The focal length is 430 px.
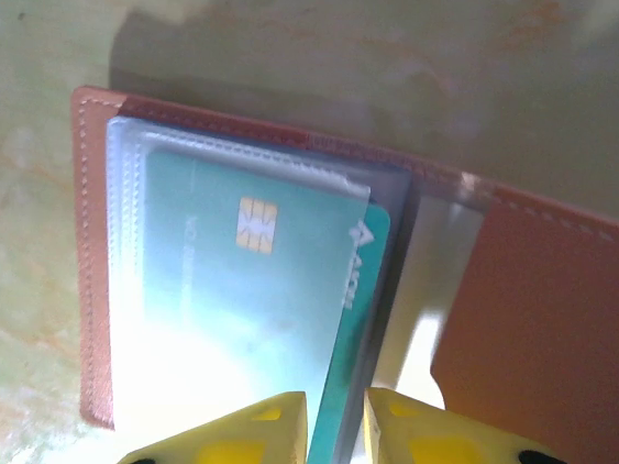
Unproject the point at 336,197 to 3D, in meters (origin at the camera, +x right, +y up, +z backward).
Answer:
(0.005, 0.007, -0.083)

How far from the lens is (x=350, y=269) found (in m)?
0.09

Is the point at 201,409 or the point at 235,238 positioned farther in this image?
the point at 201,409

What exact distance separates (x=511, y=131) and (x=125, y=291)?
0.10 meters

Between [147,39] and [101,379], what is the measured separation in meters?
0.10

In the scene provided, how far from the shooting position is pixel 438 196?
91 mm

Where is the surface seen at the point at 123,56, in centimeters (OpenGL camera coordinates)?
(-4.4, 4.2, -10.5)

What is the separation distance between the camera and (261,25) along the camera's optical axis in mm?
94

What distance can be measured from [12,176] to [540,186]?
0.14 meters

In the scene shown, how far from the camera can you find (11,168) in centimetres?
12.4

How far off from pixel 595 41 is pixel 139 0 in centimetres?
9.6

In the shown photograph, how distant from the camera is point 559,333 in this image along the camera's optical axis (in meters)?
0.07

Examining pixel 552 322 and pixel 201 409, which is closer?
pixel 552 322

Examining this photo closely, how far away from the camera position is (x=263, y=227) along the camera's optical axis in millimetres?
89

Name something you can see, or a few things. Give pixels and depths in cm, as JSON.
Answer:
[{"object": "teal credit card", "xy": [236, 286], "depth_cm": 9.5}]

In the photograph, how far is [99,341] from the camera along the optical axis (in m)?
0.13

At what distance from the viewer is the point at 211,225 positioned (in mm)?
94

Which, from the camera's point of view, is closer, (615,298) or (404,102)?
(615,298)
